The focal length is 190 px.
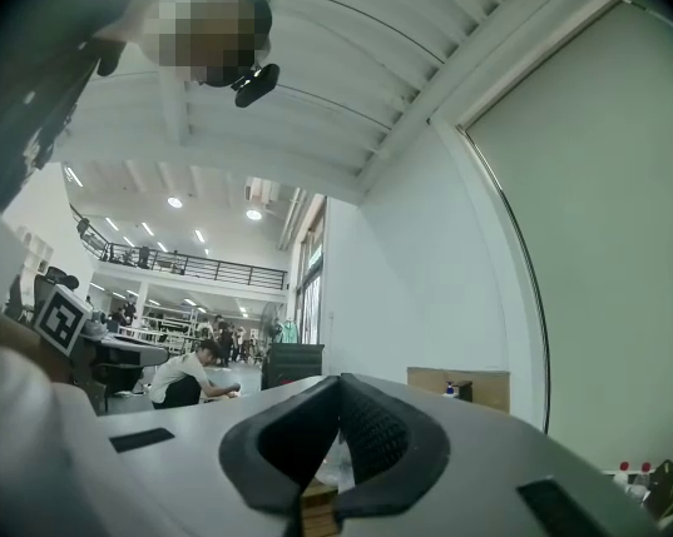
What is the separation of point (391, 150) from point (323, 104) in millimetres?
701

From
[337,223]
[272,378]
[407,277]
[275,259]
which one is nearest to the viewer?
[407,277]

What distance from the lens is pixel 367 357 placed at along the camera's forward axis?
1.46 metres

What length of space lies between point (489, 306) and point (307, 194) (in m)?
5.11

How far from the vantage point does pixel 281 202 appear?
5.96 meters

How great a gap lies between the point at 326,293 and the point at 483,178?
226.7 cm

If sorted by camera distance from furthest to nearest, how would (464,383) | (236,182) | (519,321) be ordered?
(236,182) > (464,383) > (519,321)

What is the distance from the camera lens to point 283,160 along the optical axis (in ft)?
5.61

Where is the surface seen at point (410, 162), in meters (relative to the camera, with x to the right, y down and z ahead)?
(0.591, -0.872, 1.372)

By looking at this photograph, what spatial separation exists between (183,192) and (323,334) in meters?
6.52

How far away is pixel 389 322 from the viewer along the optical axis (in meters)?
1.31

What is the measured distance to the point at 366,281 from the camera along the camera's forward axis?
1718 mm

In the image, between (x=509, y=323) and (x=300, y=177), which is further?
(x=300, y=177)

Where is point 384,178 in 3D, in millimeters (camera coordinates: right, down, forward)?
(454, -878, 1716)

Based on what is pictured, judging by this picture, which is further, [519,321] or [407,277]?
[407,277]

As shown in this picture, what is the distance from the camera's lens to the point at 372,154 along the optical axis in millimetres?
1765

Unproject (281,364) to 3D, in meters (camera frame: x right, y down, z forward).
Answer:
(-0.483, 0.829, 1.494)

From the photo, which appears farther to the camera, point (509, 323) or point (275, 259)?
point (275, 259)

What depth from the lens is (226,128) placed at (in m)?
1.40

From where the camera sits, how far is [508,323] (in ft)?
1.85

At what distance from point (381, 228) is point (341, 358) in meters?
1.38

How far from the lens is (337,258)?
251.4 centimetres

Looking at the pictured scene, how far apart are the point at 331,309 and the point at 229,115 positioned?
2.35 meters
